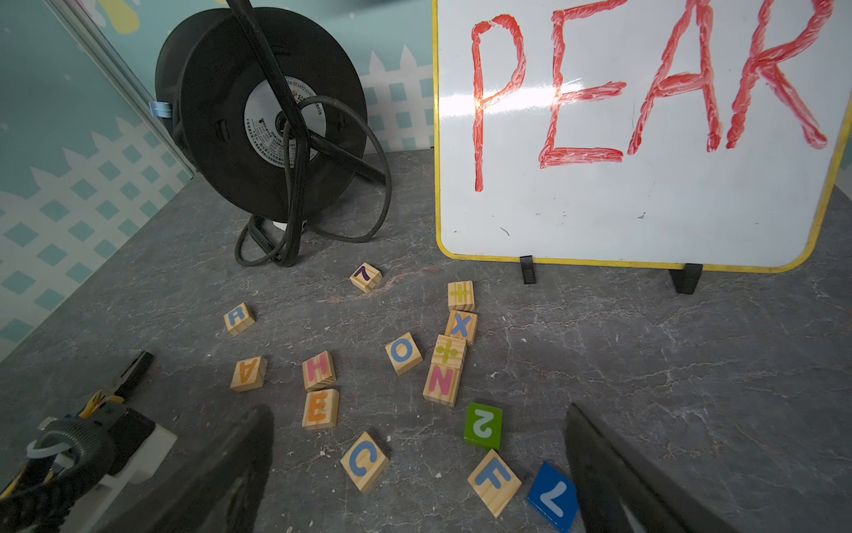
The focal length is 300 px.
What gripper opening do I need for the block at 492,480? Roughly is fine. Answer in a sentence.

A gripper closing on the block at 492,480 needs an opening of about 0.03 meters.

